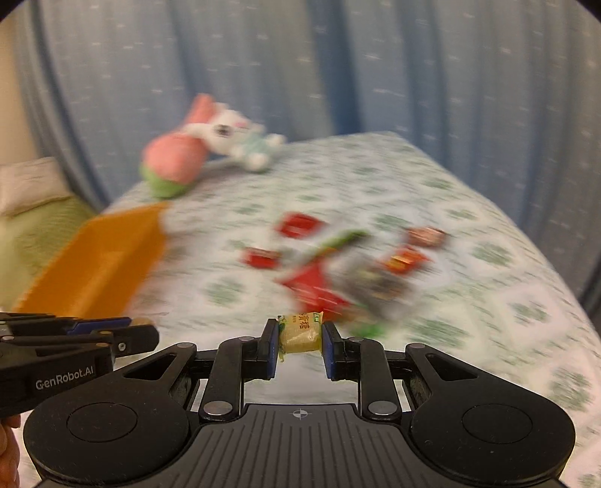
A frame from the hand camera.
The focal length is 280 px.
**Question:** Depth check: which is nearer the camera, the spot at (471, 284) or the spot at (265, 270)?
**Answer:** The spot at (471, 284), I think.

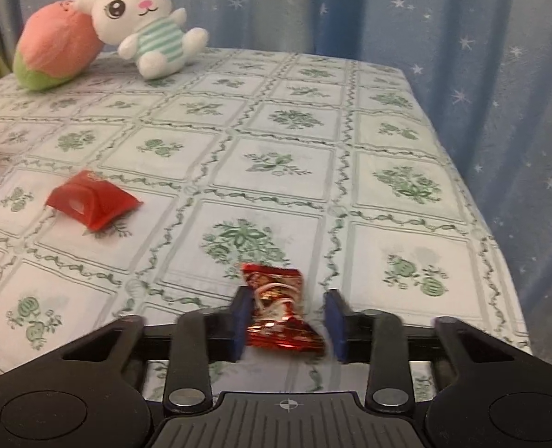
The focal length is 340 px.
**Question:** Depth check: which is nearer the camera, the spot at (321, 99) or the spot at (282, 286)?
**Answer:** The spot at (282, 286), I think.

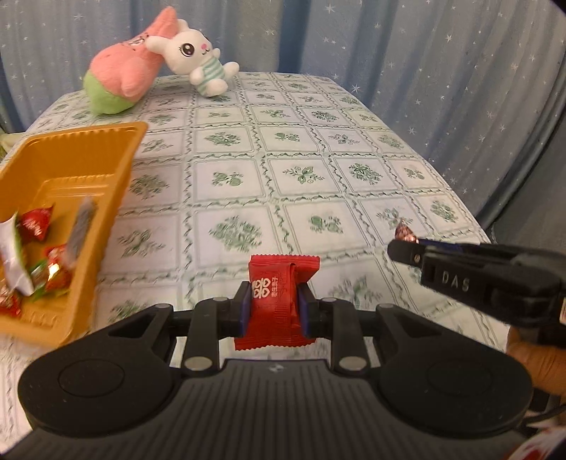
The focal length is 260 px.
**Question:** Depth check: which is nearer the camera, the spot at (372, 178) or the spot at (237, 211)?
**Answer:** The spot at (237, 211), I think.

